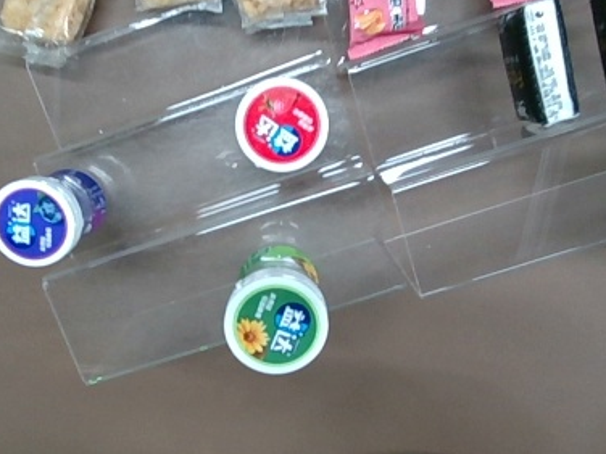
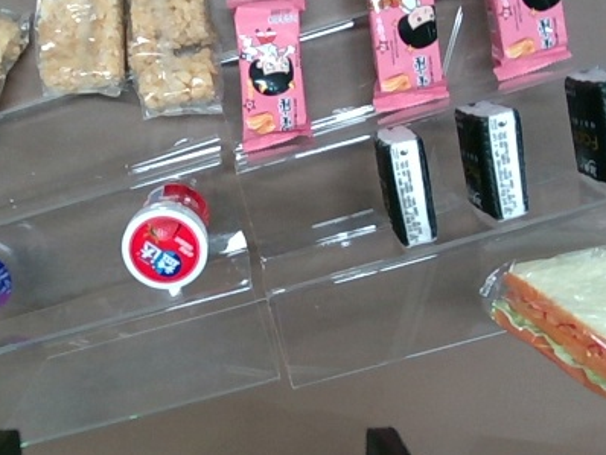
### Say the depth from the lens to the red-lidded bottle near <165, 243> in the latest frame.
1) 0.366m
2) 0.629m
1)

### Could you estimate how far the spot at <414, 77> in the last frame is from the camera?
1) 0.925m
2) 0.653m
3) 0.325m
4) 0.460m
4)

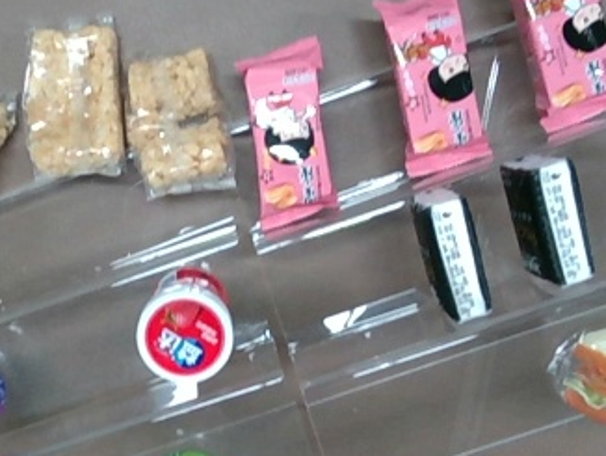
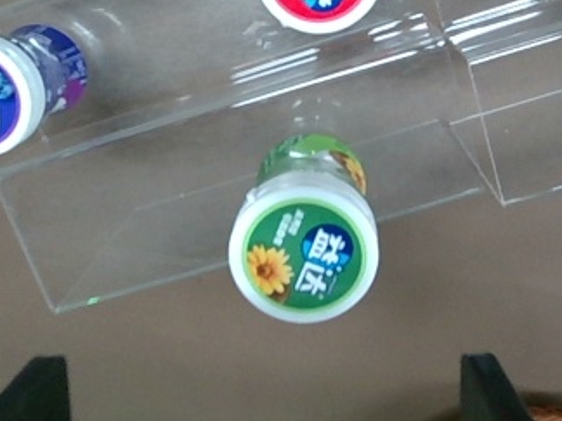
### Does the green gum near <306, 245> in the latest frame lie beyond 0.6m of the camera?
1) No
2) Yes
1)

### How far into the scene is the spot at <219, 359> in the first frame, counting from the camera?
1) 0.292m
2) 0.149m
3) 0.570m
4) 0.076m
3)

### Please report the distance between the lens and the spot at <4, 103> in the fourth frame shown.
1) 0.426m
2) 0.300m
2)

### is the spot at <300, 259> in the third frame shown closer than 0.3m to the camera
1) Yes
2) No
2)

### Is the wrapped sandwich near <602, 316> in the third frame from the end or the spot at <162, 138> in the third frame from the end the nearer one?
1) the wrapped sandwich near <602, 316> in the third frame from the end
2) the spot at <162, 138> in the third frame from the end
1)

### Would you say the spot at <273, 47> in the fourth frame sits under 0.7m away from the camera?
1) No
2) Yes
2)

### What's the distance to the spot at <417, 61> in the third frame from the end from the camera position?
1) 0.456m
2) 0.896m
1)

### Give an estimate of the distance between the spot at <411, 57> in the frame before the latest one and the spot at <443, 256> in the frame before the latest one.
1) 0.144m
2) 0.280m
1)

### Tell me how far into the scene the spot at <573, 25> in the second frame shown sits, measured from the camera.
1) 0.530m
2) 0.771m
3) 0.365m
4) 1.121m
1)

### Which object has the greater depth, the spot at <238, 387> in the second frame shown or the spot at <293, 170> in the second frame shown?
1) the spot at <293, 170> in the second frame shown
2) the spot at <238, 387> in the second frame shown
1)

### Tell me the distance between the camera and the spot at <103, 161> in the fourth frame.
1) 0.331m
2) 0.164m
1)

